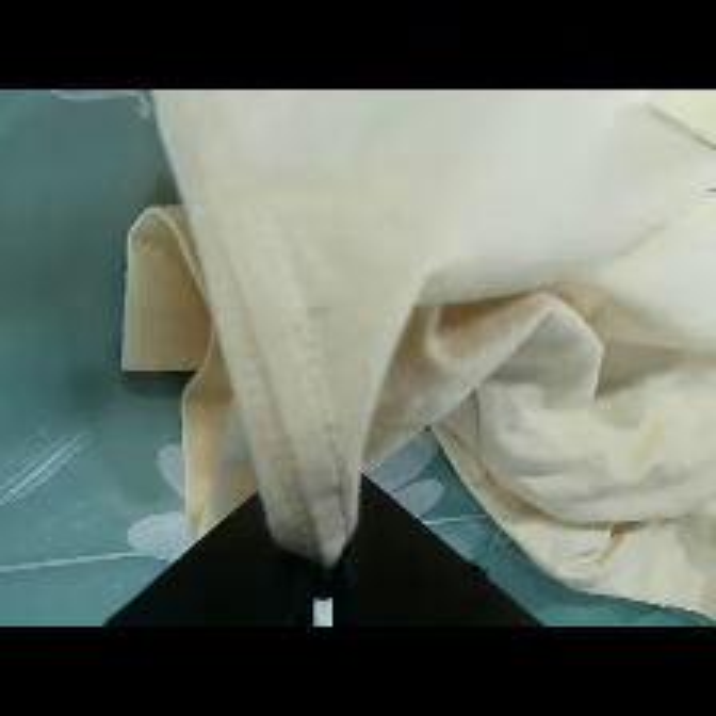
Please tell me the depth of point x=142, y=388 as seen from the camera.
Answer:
about 19.5 cm
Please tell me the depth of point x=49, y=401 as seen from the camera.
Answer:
about 18.2 cm
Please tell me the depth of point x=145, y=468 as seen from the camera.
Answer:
about 19.9 cm
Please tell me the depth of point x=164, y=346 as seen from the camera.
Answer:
about 19.0 cm
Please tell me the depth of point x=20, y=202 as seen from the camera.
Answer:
about 17.3 cm
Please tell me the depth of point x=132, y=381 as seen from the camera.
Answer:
about 19.4 cm
